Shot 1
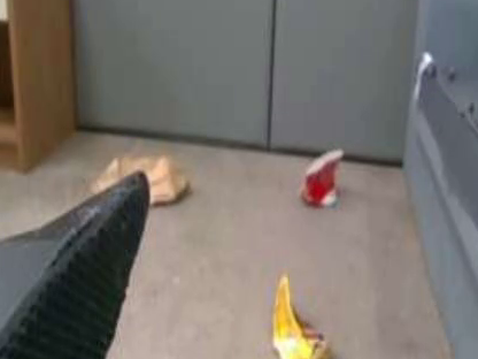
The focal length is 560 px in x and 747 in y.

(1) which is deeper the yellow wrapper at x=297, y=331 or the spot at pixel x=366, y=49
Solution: spot at pixel x=366, y=49
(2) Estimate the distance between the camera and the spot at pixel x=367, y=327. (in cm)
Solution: 96
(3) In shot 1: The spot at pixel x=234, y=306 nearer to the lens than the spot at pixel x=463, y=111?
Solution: no
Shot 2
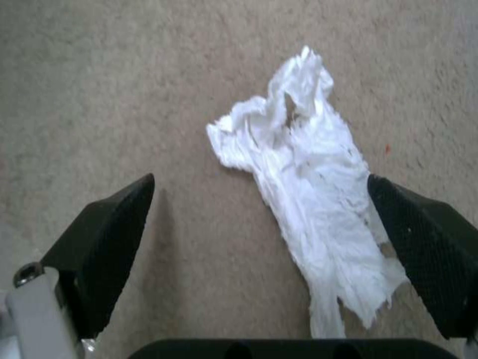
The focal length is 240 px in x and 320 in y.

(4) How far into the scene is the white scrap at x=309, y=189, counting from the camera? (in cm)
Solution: 12
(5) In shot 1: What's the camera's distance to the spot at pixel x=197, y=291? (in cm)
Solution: 106
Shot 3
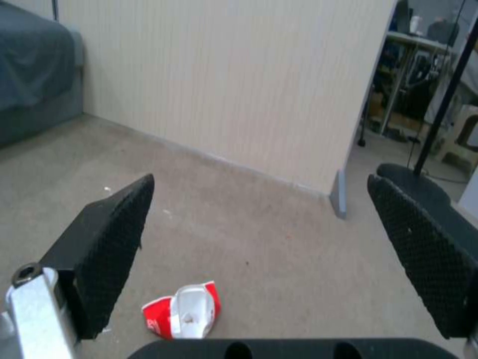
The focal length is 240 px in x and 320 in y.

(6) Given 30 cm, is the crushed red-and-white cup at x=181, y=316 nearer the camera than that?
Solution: no
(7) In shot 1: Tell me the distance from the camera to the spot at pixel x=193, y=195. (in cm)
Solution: 139
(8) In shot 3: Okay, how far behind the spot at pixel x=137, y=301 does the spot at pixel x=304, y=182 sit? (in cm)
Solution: 62
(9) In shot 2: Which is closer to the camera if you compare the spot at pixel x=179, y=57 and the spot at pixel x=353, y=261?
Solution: spot at pixel x=353, y=261
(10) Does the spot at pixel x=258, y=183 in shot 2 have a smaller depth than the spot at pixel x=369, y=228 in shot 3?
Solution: yes
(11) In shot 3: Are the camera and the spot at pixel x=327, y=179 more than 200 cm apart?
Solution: no
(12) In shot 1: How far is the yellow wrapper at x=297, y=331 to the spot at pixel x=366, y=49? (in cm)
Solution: 83
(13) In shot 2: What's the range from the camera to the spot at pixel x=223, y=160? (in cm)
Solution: 12
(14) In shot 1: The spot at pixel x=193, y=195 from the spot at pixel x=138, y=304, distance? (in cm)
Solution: 39
